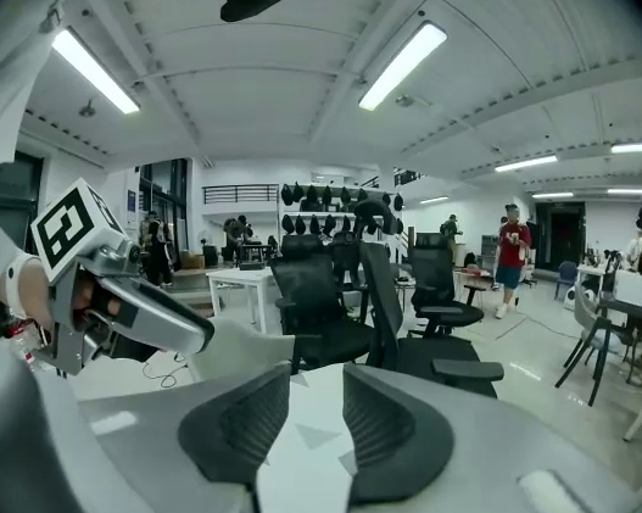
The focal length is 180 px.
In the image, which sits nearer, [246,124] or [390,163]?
[246,124]

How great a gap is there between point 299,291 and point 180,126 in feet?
8.405

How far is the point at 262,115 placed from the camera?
2139mm

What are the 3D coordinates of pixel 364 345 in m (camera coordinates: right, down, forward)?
(0.252, 0.500, 0.962)

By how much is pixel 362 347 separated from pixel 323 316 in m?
0.484

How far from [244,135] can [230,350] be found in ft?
10.387

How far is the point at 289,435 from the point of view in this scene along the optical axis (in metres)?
0.288

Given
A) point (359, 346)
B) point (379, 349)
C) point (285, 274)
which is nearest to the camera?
point (379, 349)

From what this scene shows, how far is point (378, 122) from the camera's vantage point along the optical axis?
2354mm

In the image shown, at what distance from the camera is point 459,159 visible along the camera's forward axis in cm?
305.5

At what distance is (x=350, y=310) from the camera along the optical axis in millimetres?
1464

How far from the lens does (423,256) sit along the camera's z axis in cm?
172.4

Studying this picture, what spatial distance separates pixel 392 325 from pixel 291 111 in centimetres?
271.3

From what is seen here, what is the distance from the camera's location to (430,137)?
254.9 cm

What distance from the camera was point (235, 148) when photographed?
2643 mm

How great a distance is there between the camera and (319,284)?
1.428m

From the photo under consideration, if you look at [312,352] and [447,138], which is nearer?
[312,352]

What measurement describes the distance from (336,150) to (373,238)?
1.715 m

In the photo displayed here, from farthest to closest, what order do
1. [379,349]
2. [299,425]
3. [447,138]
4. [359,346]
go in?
[447,138]
[359,346]
[379,349]
[299,425]

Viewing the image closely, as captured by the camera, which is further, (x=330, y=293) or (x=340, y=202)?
(x=340, y=202)

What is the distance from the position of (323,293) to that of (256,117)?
97.95 inches

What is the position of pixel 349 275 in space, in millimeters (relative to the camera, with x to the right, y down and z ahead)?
(355, 245, 2316)

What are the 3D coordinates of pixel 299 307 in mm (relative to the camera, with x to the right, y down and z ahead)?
(-160, 372, 1305)
